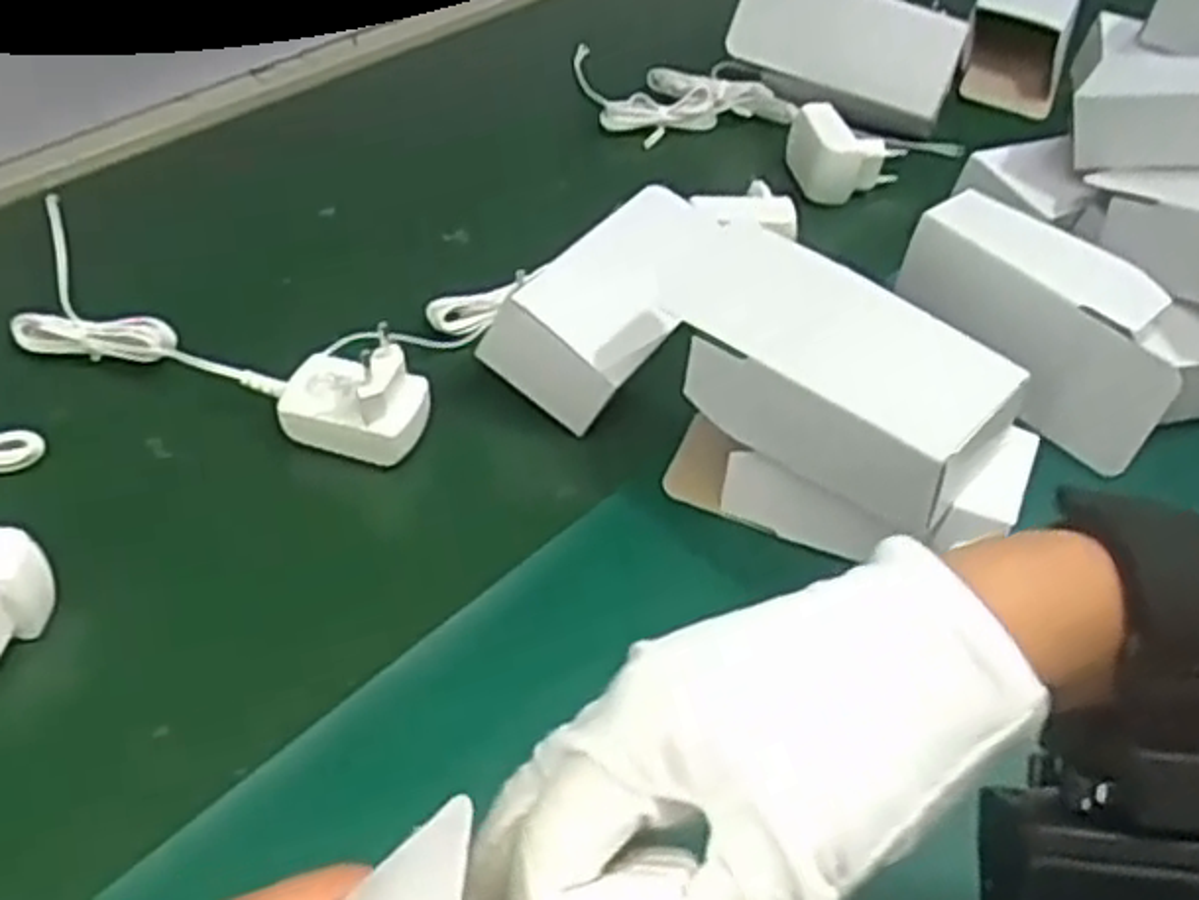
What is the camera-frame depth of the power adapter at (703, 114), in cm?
72.2
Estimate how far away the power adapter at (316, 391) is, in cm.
52.3
